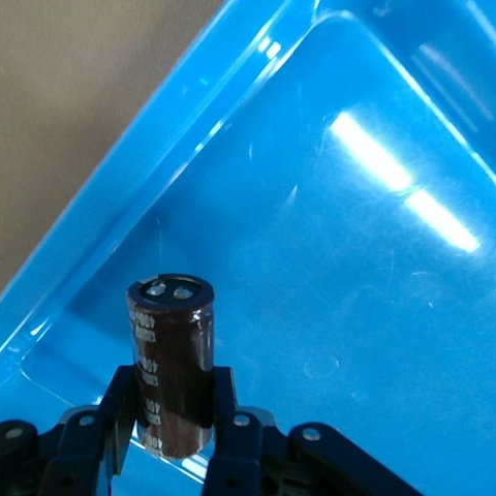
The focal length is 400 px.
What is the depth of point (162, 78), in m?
0.143
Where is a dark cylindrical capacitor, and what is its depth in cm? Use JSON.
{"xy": [171, 305], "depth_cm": 12.9}
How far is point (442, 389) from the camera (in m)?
0.198
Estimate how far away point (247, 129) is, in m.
0.147
